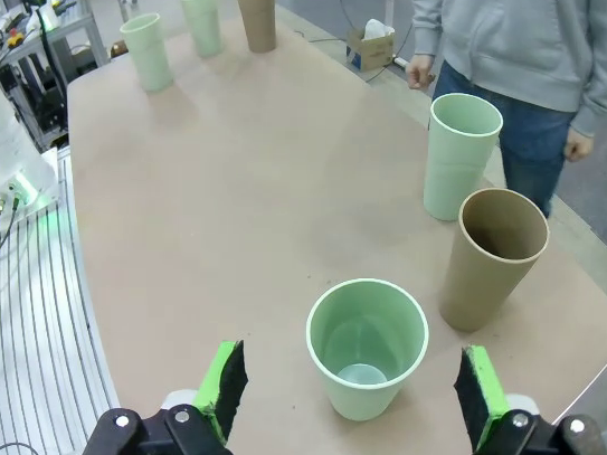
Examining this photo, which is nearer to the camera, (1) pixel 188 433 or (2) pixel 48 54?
(1) pixel 188 433

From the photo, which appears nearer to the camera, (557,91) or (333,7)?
(557,91)

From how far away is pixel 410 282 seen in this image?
1.575 ft

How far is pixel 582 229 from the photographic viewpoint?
5.144ft

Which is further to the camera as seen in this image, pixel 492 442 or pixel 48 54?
pixel 48 54

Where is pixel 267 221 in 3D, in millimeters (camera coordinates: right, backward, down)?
(-50, -561, -8)

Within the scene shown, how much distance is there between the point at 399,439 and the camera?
36.2 cm

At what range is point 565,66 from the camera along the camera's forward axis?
57.6 cm

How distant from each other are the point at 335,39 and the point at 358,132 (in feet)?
8.862

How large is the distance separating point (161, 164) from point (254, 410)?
0.449 meters

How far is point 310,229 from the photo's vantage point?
1.789 ft

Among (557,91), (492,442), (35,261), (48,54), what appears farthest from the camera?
(48,54)

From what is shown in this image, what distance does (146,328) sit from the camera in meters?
0.470

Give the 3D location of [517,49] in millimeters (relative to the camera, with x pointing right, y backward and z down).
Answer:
(379, -598, -321)

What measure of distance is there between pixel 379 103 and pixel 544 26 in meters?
0.344

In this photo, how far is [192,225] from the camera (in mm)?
570

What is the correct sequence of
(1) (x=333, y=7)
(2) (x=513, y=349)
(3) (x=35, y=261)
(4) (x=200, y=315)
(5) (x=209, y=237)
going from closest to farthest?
(2) (x=513, y=349)
(4) (x=200, y=315)
(5) (x=209, y=237)
(3) (x=35, y=261)
(1) (x=333, y=7)

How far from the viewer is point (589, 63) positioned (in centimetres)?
55.3

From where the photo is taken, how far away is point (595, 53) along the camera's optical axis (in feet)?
1.762

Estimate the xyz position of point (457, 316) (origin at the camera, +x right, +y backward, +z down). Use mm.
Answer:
(170, -413, 99)

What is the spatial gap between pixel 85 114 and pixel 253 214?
1.827ft

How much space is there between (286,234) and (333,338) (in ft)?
0.747

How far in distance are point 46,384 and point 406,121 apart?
792 mm
